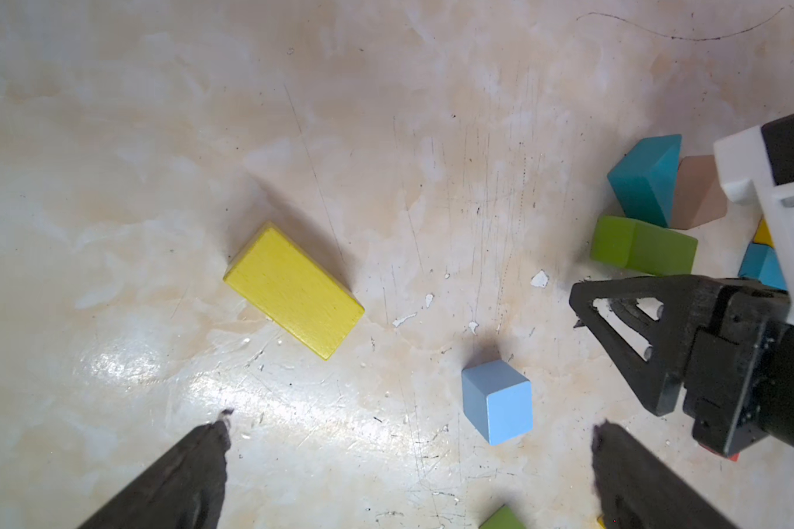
### Suppose the image is mirrored so that its top and bottom trade places. Is the green block located at 637,245 then on the right or left side?
right

### To back away from the yellow rectangular wooden brick located at 275,277, should the gripper move toward the right or left side of the image?
right

### If the yellow rectangular wooden brick located at 275,277 were pushed toward the right edge of the photo, would it get horizontally farther from the green block located at 637,245?
no

